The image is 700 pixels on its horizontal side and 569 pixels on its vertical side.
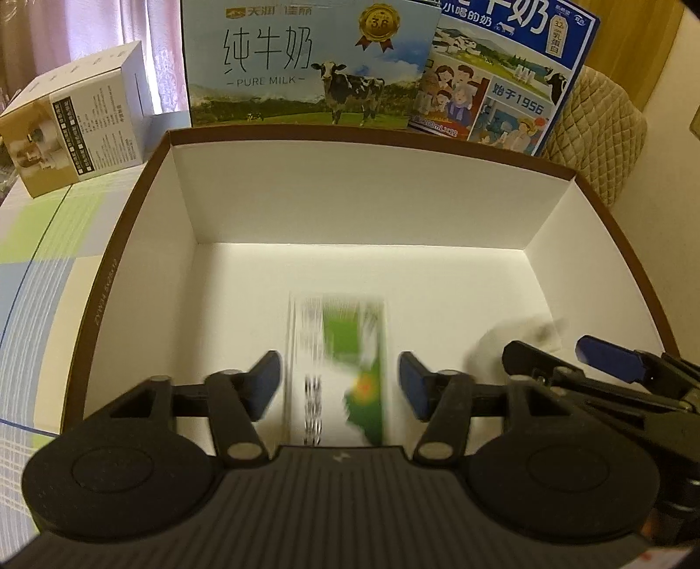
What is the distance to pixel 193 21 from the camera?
0.696 feet

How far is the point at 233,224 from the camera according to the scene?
0.26 meters

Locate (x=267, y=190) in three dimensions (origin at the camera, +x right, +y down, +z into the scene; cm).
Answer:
(-5.5, -6.6, 23.3)

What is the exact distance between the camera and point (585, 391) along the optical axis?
98mm

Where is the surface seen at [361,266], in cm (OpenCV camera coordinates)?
(1.6, -1.1, 28.3)

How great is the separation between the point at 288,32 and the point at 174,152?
182 millimetres

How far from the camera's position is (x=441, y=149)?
21.7cm

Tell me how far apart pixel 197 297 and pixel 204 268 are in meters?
0.03

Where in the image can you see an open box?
[144,245]

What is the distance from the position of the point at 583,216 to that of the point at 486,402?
24.3 centimetres

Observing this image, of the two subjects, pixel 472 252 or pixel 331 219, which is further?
pixel 472 252

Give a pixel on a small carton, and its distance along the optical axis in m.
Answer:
[337,367], 0.197 m

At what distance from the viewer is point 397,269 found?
0.940 feet

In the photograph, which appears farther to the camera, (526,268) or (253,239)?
(526,268)

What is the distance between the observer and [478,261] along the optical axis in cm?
30.5

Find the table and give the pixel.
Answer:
(40, 245)

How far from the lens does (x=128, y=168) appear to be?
32.4 centimetres

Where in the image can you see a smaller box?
[74, 122]

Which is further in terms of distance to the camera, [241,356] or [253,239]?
[253,239]

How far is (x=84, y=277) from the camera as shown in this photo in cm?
23.5

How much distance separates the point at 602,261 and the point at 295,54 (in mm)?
352
